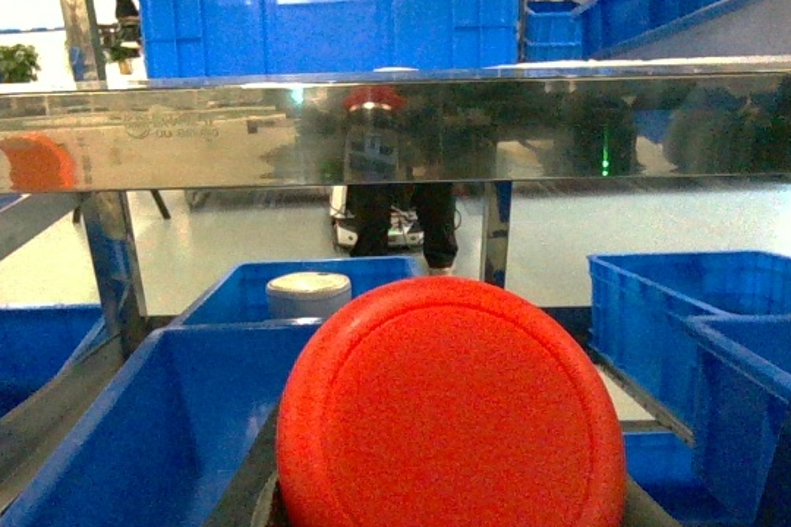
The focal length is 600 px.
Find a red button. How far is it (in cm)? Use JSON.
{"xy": [450, 429], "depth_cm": 6.4}
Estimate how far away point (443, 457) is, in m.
0.063
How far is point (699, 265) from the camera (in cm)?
107.9
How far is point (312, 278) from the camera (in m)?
1.013
